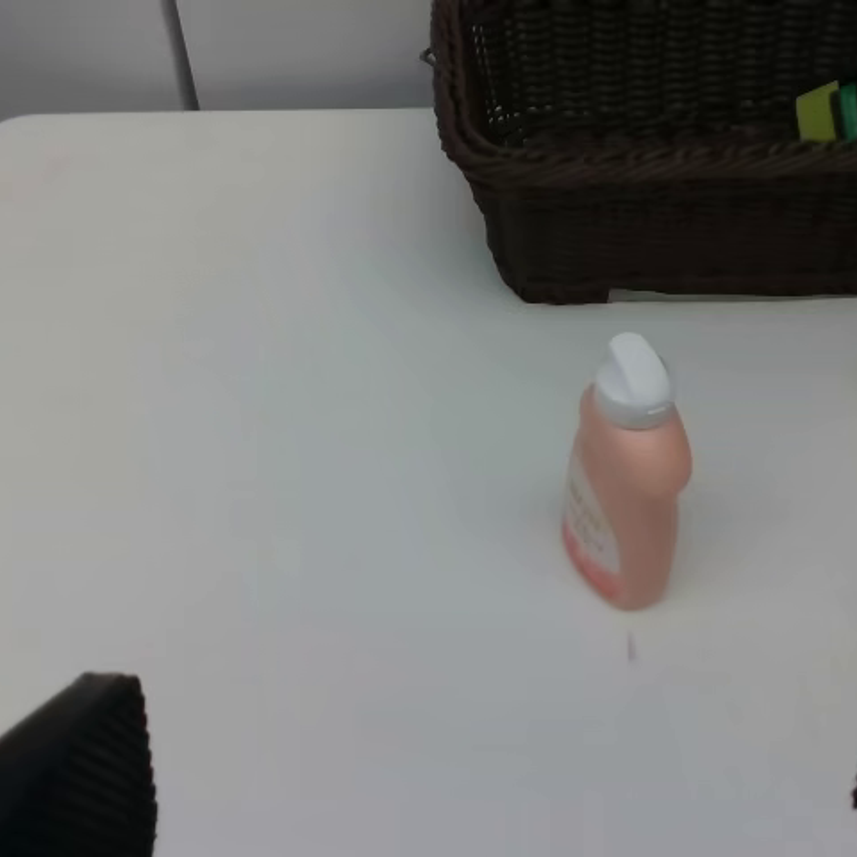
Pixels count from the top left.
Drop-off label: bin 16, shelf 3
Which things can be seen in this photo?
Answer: A pink bottle with a white cap, a dark woven basket with something green inside, a white table and black gripper parts.
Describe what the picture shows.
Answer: A pink bottle with a white top stands on a white table in front of a dark woven basket, with part of a black gripper at the edge.
Please identify which of the dark basket at (720, 234) and the pink bottle at (627, 484) is closest to the gripper fingertips.
Answer: pink bottle
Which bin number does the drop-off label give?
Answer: The label gives bin 16.
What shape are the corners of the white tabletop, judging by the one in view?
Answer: Rounded
